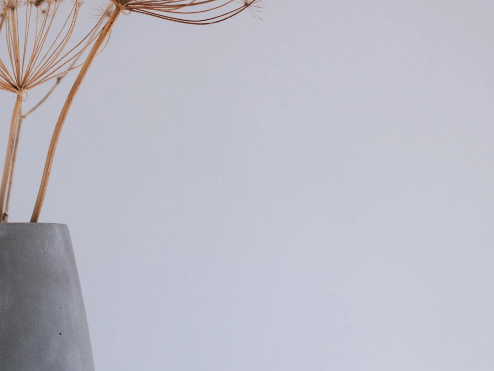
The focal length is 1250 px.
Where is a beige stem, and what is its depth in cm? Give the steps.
Location: (66, 112)
Edge pixels: (30, 220), (115, 6)
Apparent span = √((115 − 30)² + (220 − 6)²) = 230 px
Actual span ≈ 14.1 cm
Distance from the camera = focal length × actual span / apparent span = 1250 × 14.1 / 230 = 76.6 cm
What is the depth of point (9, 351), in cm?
73.2
